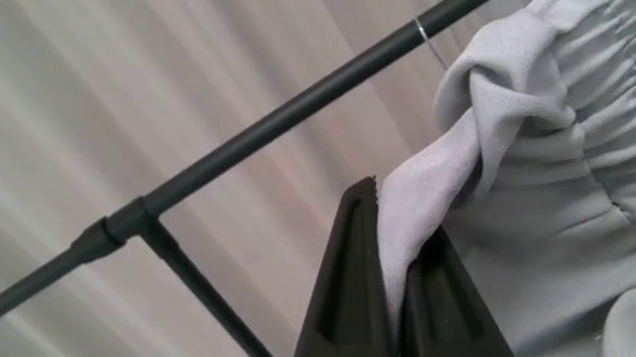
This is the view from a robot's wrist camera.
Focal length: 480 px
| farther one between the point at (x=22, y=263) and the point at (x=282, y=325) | The point at (x=282, y=325). |
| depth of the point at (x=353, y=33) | 110 centimeters. |
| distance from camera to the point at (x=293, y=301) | 130 centimeters. |
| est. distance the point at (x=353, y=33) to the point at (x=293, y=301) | 72 centimeters. |
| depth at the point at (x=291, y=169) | 120 centimeters. |
